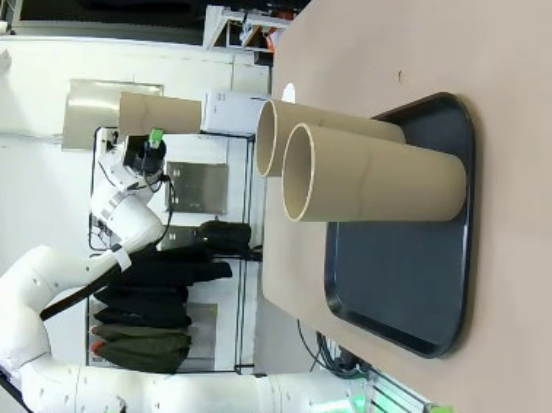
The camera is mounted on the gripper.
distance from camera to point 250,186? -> ~14.5 feet.
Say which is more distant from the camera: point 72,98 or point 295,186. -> Point 72,98.
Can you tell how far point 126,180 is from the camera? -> ~3.7 feet.
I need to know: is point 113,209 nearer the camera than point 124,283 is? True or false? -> True.
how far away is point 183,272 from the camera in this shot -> ~12.9 feet.
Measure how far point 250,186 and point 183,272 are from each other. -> ~3.2 feet.
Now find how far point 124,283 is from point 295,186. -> ~11.6 feet.
